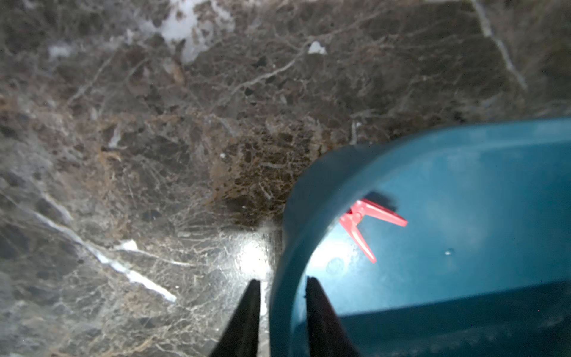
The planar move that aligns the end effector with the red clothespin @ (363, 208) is 4.6cm right and 2.2cm up.
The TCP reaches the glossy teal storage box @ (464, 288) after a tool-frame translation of 13.0cm right, 4.3cm down and 2.9cm forward.
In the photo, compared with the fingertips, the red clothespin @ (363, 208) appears higher.
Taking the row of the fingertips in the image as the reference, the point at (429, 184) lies above it.
